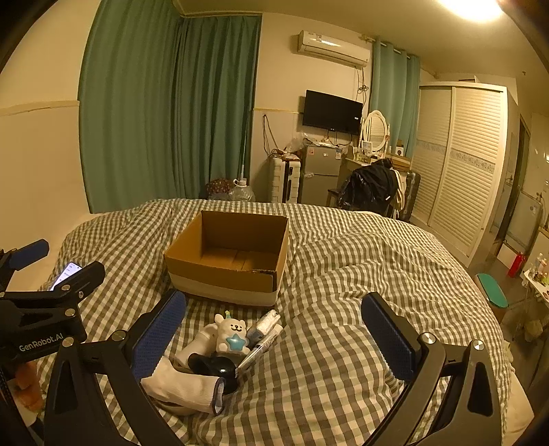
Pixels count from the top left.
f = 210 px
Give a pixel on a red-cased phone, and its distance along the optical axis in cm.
Not visible
Does this frame include the bedspread? Return a boolean.
True
